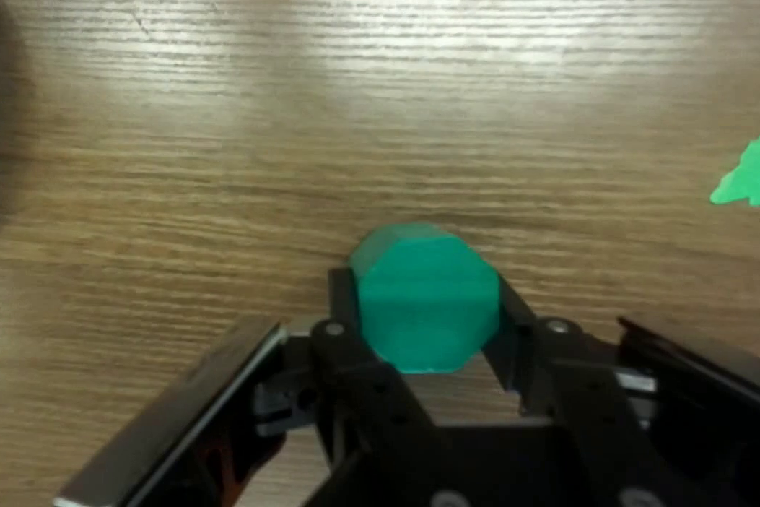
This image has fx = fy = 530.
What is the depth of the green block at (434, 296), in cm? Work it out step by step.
Physical size ≈ 4.1 cm
Opposite edges: (358, 302), (498, 292)
Apparent size = sqrt((498 - 358)^2 + (302 - 292)^2) = 140 px
Distance from the camera = focal length * physical size / apparent size = 530 * 4.1 / 140 = 15.5 cm
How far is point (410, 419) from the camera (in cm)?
8.8
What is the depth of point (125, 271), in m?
0.203
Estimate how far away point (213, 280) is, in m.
0.203
